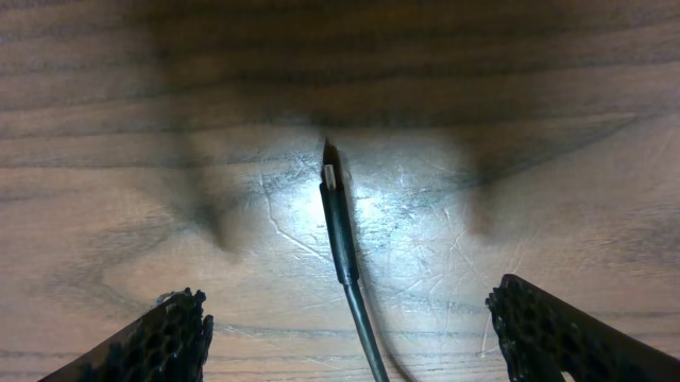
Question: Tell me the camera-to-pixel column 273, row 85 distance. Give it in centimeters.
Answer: 8.6

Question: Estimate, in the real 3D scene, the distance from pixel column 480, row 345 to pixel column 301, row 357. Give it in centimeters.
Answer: 7.1

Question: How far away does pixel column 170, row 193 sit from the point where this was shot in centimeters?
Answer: 10.3

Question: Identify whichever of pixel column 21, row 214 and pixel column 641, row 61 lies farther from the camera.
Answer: pixel column 21, row 214

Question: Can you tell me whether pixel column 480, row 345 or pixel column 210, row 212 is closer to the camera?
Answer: pixel column 210, row 212

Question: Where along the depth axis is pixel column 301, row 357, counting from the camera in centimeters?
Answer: 13.8

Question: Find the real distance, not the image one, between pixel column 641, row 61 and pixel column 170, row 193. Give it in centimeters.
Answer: 12.8

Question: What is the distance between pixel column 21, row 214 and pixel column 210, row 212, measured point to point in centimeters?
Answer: 6.1

